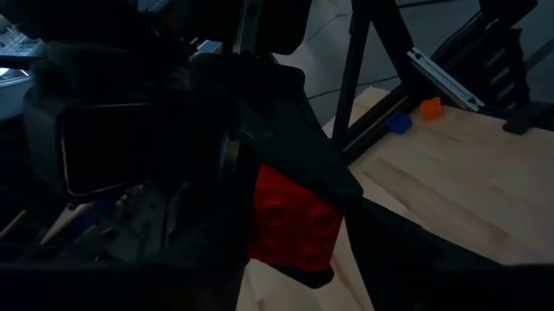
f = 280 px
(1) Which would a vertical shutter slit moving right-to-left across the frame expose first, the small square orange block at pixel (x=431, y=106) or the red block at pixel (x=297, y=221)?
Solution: The small square orange block.
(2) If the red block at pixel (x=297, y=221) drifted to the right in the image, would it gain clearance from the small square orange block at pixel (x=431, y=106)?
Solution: No.
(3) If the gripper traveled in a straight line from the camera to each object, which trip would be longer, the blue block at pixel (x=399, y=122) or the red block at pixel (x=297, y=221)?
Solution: The blue block.
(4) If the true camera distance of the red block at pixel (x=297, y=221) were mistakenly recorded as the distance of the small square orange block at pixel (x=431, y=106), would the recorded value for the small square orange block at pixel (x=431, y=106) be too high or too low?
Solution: Too low.
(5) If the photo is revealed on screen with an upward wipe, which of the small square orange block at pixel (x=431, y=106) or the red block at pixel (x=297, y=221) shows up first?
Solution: The red block.
